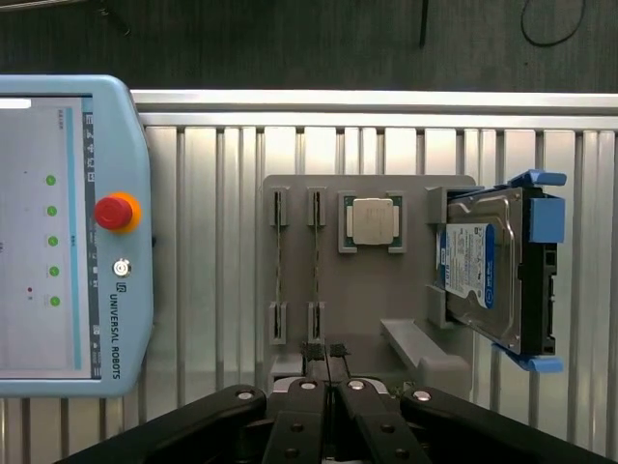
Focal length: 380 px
how far is pixel column 120, row 240 from the CPU near column 372, row 220 in real life
I need it in inches. Leave out the unit. -> 9.1
What's the range from the camera to the CPU near column 372, row 220? I need it in inches. Leave out the unit. -> 14.1
Estimate the true distance between pixel column 573, row 219 and the holder near column 372, row 301. I need it in inches. Leave out the unit. -> 8.7
In this photo, does the holder near column 372, row 301 lie less than 9.7in from the point the shot was taken from? (Y/N) -> N
Compute the depth of pixel column 120, row 240 in camera coordinates. I need it in inches. Leave out the unit. -> 13.5
